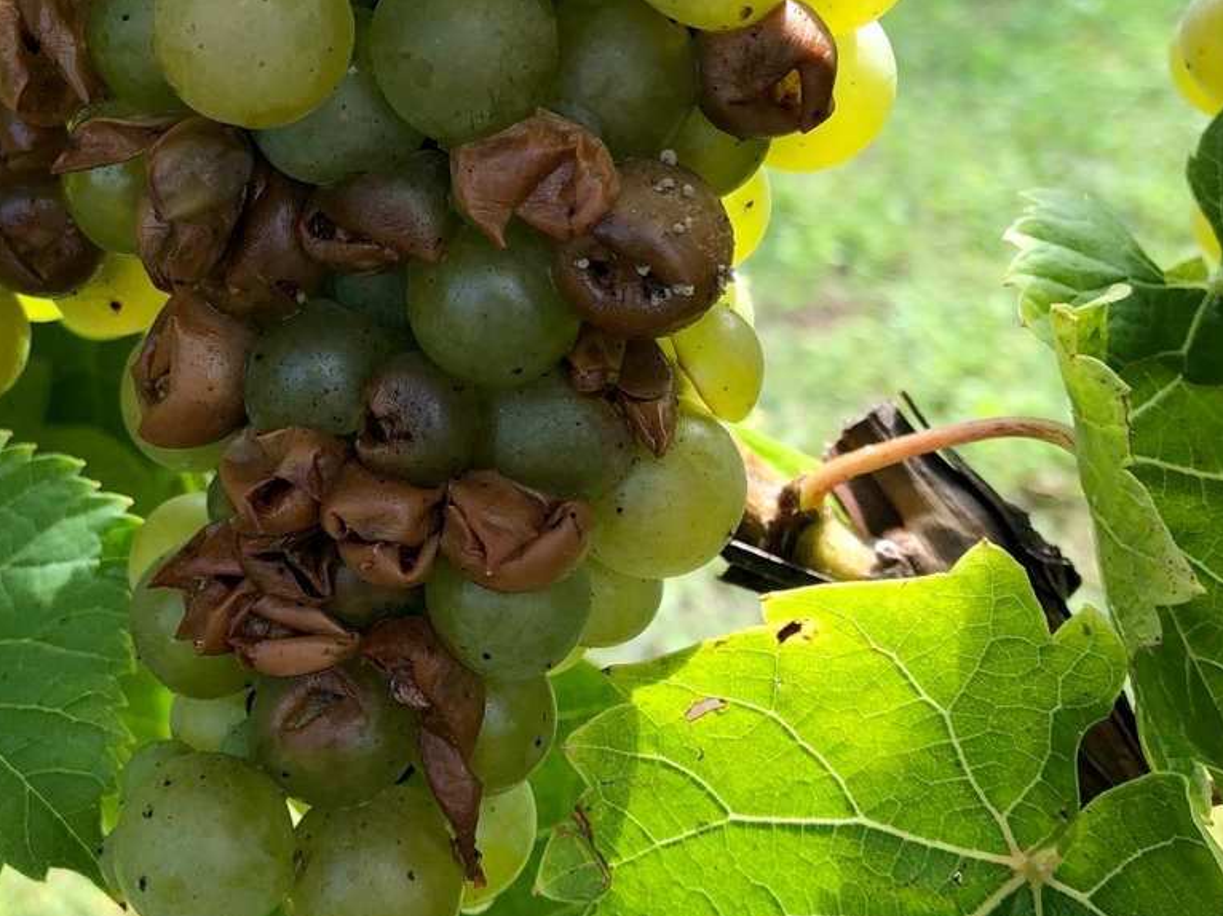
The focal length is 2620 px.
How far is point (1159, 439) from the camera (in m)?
0.263
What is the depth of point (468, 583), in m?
0.207
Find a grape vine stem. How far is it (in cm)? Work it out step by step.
Position in the image: (922, 447)
Edge pixels: (795, 481), (1068, 426)
Size in pixels = √((1068 − 795)² + (481 − 426)²) = 278 px
True size ≈ 2.8 cm
Depth = focal length × true size ÷ size in pixels = 2620 × 2.8 ÷ 278 = 26.4 cm
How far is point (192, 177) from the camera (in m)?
0.204
